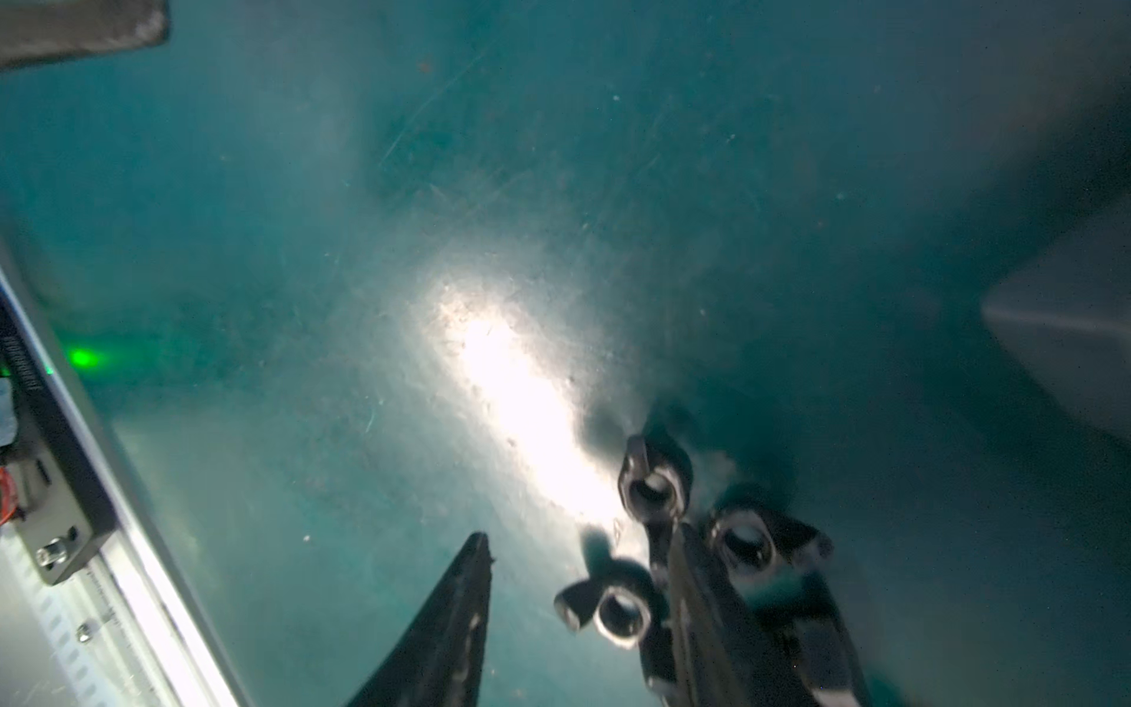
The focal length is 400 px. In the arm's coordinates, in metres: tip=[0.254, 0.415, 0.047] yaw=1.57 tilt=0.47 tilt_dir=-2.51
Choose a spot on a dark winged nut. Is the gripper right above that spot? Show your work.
Dark winged nut: at (611, 605)
Spot straight below the gripper: (608, 507)
Error right in the picture: about 0.002 m
Error up in the picture: about -0.029 m
Picture right, in the arm's axes = (cos(yaw), sin(yaw)) = (cos(1.57), sin(1.57)) = (0.001, 1.000)
Picture up, in the arm's axes = (-sin(yaw), cos(yaw)) = (-1.000, 0.001)
Move = error right * picture right + error up * picture up = 0.002 * (0.001, 1.000) + (-0.029) * (-1.000, 0.001) = (0.029, 0.002) m
Goal = tip + move = (0.254, 0.415) + (0.029, 0.002) = (0.283, 0.417) m
Length of the move = sqrt(0.029^2 + 0.002^2) = 0.029 m
Lined up (within 0.02 m)? 0.029 >= 0.02, so no
